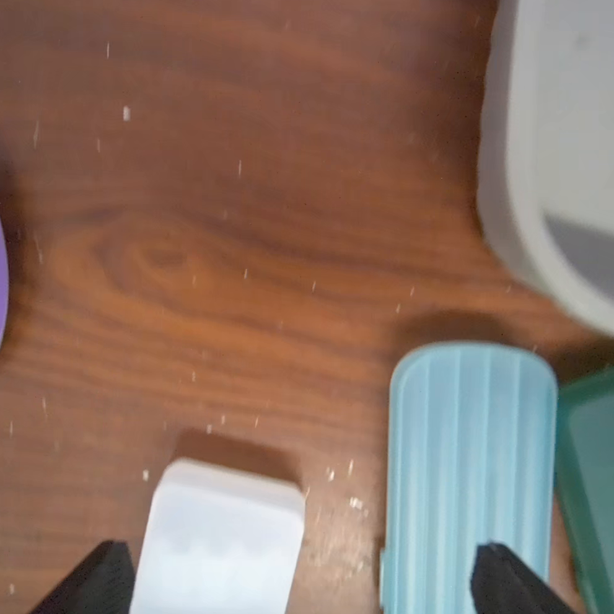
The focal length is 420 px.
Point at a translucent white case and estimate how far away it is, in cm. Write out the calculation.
Pixel: (220, 556)
Opposite edges: (140, 553), (291, 587)
Size in pixels = √((291 - 140)² + (587 - 553)²) = 155 px
True size ≈ 6.9 cm
Distance = focal length · true size / size in pixels = 420 · 6.9 / 155 = 18.7 cm
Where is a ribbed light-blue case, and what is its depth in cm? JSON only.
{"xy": [469, 491], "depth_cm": 19.6}
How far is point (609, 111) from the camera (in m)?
0.203
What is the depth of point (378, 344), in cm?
20.9
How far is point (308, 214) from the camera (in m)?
0.204
